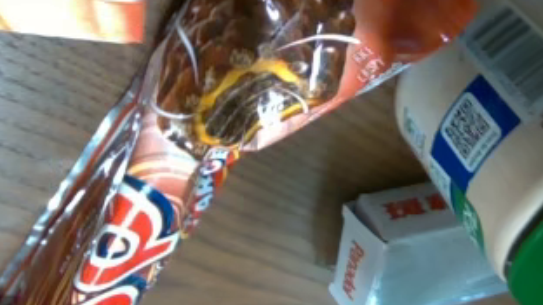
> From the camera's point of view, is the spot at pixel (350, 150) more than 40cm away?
no
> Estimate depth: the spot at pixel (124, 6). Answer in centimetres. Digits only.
8.9
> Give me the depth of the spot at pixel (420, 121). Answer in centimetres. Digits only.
14.1
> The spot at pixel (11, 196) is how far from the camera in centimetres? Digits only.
14.4
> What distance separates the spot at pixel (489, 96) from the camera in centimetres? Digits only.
12.2
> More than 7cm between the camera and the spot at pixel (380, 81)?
yes
